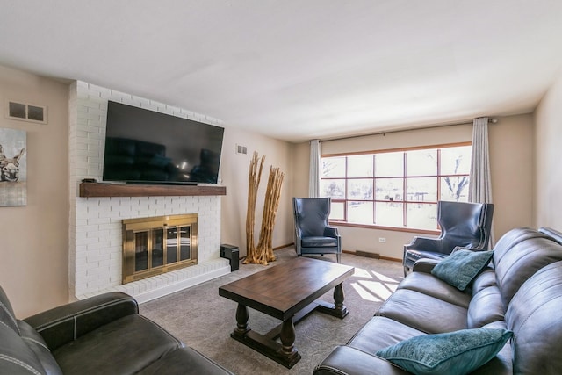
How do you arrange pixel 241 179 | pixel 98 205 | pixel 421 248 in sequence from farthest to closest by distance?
pixel 241 179 > pixel 421 248 > pixel 98 205

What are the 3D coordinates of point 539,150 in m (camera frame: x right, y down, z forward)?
(3.23, -0.46, 3.19)

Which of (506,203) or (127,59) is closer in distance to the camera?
(127,59)

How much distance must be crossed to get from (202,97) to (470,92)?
3.08 meters

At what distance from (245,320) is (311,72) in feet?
7.56

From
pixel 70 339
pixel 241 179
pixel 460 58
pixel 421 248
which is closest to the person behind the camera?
pixel 70 339

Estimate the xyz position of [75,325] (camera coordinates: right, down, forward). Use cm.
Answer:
(-113, 76, 140)

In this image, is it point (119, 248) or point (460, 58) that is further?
point (119, 248)

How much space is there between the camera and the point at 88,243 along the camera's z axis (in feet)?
9.01

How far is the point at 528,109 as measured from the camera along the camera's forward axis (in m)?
3.42

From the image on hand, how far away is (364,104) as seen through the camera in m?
3.26

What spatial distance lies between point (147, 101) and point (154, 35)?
1575 millimetres

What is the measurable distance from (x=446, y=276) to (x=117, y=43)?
10.7ft

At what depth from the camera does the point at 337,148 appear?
211 inches

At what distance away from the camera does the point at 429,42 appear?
1.91 m

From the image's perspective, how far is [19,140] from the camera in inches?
95.2

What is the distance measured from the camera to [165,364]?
3.88 ft

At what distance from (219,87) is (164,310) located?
2.46 meters

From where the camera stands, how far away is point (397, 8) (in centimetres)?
155

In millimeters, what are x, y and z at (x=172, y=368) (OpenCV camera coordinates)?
(-489, 815, 1150)

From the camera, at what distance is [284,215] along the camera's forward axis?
5.75 meters

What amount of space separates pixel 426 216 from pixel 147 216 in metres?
4.43

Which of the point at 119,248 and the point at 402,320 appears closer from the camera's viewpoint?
the point at 402,320
